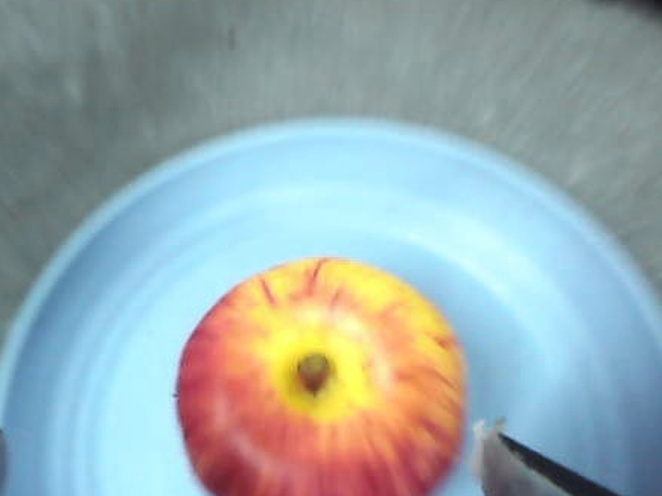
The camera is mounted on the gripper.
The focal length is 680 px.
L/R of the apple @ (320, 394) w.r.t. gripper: Right.
